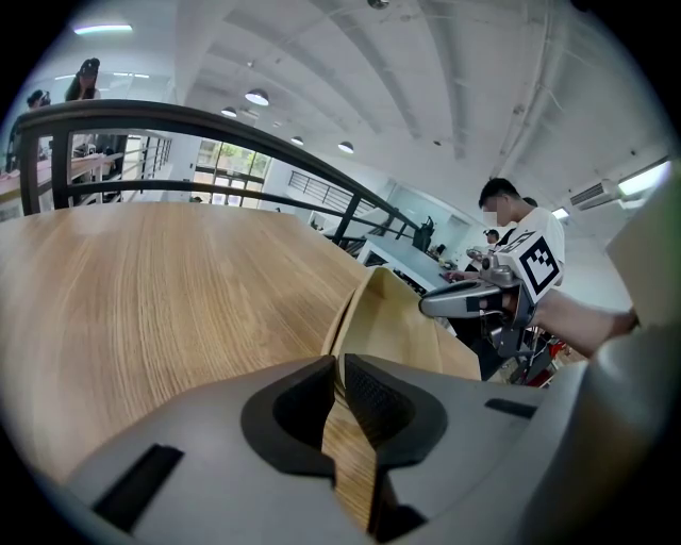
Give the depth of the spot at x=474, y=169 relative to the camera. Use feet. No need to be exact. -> 11 ft
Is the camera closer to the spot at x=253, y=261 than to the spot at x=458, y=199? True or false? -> true
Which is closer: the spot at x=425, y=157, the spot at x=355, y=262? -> the spot at x=355, y=262
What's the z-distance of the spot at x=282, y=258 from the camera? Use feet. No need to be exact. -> 1 ft
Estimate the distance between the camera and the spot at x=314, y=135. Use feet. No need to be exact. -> 18 ft
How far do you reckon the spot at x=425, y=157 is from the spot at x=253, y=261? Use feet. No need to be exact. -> 20 ft
